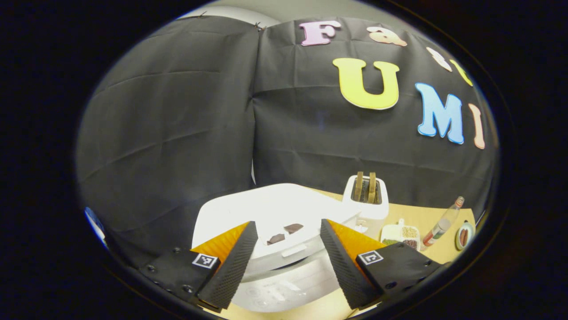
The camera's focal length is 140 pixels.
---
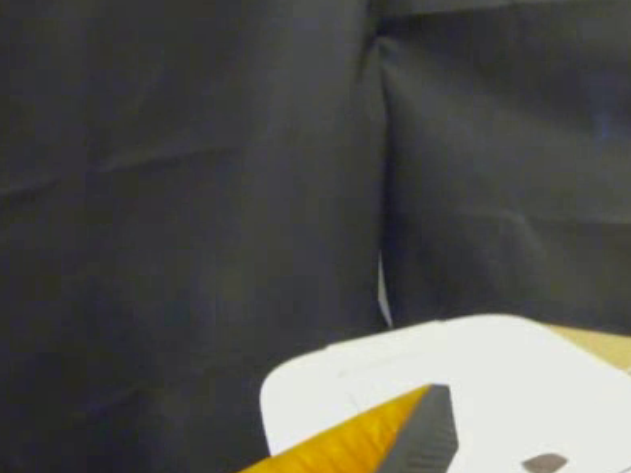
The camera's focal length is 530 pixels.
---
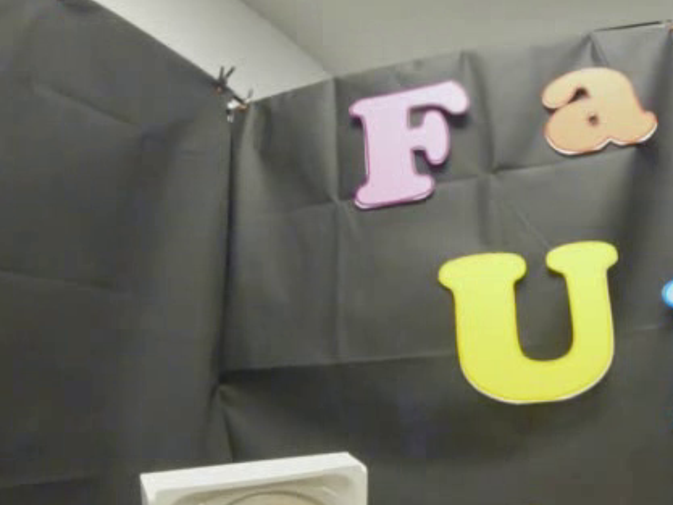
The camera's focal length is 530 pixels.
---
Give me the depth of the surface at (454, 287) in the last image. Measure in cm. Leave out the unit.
99.6
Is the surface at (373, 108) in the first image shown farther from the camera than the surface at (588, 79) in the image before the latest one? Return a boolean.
False
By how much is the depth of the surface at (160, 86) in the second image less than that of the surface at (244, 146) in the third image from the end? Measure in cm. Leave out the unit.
12.6
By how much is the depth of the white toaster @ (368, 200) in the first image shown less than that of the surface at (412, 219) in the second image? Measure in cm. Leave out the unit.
68.7
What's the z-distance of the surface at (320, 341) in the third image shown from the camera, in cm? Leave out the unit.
108.9
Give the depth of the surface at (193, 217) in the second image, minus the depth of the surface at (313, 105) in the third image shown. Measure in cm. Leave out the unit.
-55.2
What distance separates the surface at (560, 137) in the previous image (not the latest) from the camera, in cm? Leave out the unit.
73.4
